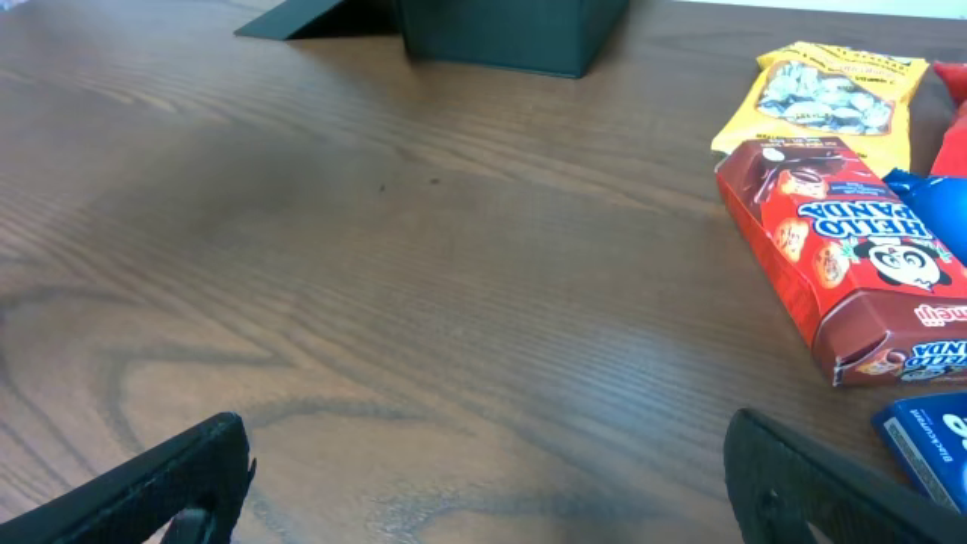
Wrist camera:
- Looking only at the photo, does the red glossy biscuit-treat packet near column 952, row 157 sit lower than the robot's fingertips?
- No
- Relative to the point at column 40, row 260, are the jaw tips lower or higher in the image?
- Lower
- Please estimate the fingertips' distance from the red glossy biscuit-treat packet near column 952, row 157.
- ~358 millimeters
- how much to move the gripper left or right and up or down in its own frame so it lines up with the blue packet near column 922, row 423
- Right 172 millimeters; down 62 millimeters
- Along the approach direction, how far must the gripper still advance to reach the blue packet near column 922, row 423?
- ~77 millimeters
